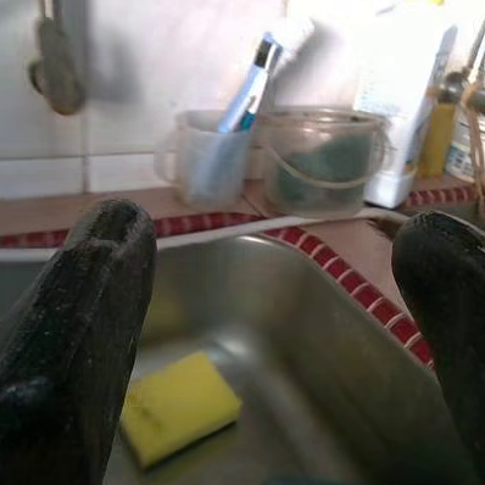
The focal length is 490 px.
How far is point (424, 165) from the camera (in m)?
0.617
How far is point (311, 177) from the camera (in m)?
0.433
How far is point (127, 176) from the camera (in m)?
0.473
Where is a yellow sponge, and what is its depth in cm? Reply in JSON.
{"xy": [183, 402], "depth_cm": 41.9}
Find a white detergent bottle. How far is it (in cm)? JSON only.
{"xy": [405, 53], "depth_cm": 46.6}
